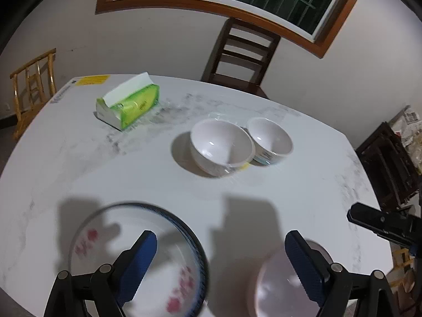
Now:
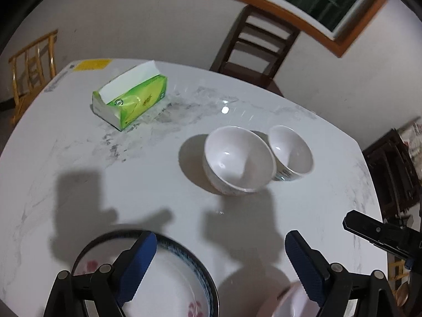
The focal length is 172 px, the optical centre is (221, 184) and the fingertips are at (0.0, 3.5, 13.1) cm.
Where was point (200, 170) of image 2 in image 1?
[189, 157]
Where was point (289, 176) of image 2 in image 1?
[269, 158]
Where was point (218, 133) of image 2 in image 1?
[202, 125]
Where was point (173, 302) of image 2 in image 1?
[165, 273]
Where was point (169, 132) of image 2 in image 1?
[162, 131]
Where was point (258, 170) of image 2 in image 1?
[240, 153]
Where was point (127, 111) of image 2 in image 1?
[127, 113]
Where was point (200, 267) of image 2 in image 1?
[190, 236]
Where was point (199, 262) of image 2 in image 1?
[189, 232]
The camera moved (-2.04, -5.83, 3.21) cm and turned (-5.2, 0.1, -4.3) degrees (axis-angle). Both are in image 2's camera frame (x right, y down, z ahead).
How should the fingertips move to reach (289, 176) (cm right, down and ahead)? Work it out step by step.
Same point in image 1: (269, 158)
Lens distortion: small
Corrected for the turn = (269, 158) rotated by (5.2, -0.1, 4.3) degrees = (272, 146)
Shift in y = 146 - 176 = -30 px
Pixels from centre = 146 - 184 = -38 px
Depth = (focal length * move down - pixels from centre * move ahead) / shift = (172 * (-5.83) - (-38) * 3.21) / (-30) = (-1002.76 - (-121.98)) / (-30) = -880.78 / (-30) = 29.4 cm
Right of the camera ≈ 12.3 cm
Down from the camera ≈ -1.4 cm
From the fingertips = (right, down, depth) - fingertips = (12.3, -1.4, 29.4) - (0.0, 3.5, 13.1) = (12.3, -4.9, 16.3) cm
Is that point where the fingertips would close? no
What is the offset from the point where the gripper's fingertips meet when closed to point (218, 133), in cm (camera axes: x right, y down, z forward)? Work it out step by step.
Same point in image 1: (202, 125)
Lens distortion: too large to triangulate
Depth ≈ 25.7 cm
Right of the camera ≈ -0.3 cm
Down from the camera ≈ -7.8 cm
From the fingertips = (right, down, depth) - fingertips = (-0.3, -7.8, 25.7) - (0.0, 3.5, 13.1) = (-0.3, -11.3, 12.6) cm
Is that point where the fingertips would close? no
